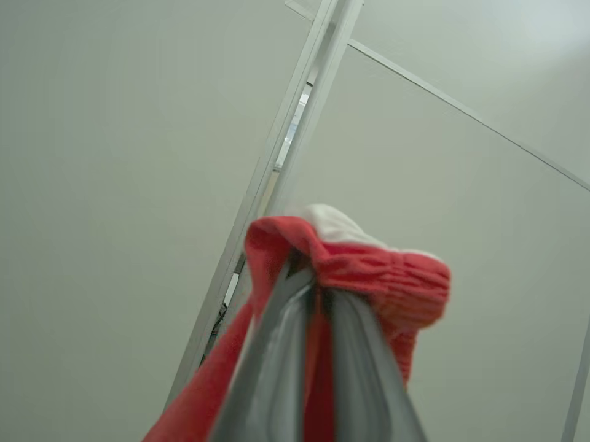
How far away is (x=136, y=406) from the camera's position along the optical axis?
51.1 cm

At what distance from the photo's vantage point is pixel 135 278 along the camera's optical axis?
0.51m

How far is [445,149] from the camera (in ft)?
2.17

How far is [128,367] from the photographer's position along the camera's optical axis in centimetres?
50.8

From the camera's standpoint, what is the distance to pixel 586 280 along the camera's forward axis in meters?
0.81

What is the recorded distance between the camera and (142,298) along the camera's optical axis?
0.52 meters

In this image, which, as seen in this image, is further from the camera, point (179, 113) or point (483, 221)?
point (483, 221)

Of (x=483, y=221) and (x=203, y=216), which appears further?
(x=483, y=221)

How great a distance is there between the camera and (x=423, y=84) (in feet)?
2.10

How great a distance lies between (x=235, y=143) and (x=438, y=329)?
593 millimetres

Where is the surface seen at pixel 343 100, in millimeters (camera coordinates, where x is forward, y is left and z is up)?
(596, -97, 243)

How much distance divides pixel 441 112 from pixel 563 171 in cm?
45.5

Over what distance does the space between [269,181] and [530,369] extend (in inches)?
33.68

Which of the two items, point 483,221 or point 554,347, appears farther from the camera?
point 554,347

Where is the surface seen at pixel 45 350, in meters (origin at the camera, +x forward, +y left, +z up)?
(0.473, 0.379, -0.196)

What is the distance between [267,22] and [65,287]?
57.6 centimetres

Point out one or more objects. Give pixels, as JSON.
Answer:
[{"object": "red garment", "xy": [380, 272]}]

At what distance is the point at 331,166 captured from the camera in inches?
23.27
